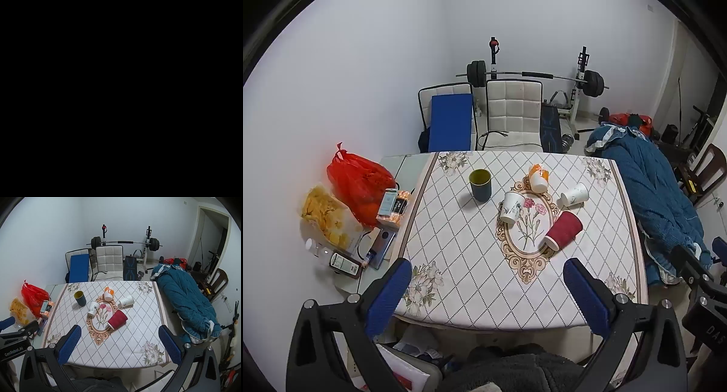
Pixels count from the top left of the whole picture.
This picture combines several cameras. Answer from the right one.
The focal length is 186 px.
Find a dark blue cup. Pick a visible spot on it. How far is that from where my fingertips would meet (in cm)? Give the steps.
Where the fingertips would meet: at (485, 253), depth ≈ 13.1 cm
Dark blue cup: at (480, 183), depth ≈ 63.5 cm
Ahead = object depth - fingertip depth = 63.5 - 13.1 = 50.4 cm
Right of the fingertips ≈ -1.8 cm
Down from the fingertips ≈ -10.6 cm
Total distance = √(ahead² + right² + down²) = √(50.4² + (-1.8)² + (-10.6)²) = 51.5 cm
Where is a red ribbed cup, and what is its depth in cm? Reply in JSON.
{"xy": [562, 234], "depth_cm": 50.9}
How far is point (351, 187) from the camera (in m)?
0.539
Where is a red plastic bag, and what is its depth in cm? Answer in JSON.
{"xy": [359, 183], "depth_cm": 56.3}
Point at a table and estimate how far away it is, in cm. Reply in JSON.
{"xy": [454, 289], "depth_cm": 50.4}
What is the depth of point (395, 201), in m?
0.620
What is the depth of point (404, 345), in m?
0.750
